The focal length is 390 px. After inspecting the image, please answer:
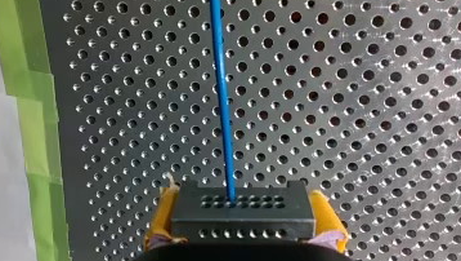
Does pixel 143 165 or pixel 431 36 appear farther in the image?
pixel 143 165

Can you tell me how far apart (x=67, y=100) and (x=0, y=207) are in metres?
0.170

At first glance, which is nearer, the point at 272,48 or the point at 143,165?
the point at 272,48

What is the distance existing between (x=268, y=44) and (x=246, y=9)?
0.032m

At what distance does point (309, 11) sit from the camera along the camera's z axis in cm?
29.7

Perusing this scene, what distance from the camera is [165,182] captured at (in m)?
0.377

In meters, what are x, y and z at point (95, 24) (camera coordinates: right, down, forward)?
(-0.113, -0.088, 0.332)

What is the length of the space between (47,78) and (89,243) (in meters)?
0.183

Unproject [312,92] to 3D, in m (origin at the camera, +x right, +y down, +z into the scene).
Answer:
(0.068, -0.032, 0.323)

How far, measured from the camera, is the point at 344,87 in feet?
1.024

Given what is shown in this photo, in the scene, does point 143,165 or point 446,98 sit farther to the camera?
point 143,165

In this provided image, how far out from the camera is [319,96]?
318 mm

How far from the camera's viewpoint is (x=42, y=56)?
35.2 cm

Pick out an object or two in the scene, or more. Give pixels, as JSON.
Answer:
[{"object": "blue cable", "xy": [221, 97]}, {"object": "connector", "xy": [244, 210]}]

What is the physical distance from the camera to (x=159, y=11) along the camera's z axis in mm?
318

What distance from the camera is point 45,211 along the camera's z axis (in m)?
0.419

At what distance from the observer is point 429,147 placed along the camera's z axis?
317mm

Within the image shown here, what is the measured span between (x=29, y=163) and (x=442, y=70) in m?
0.389
